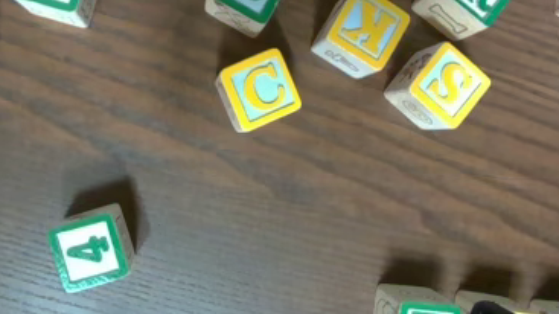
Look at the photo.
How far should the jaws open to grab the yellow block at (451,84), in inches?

Around 1.2 inches, I'd say.

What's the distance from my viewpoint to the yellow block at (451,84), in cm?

Around 22.8 centimeters.

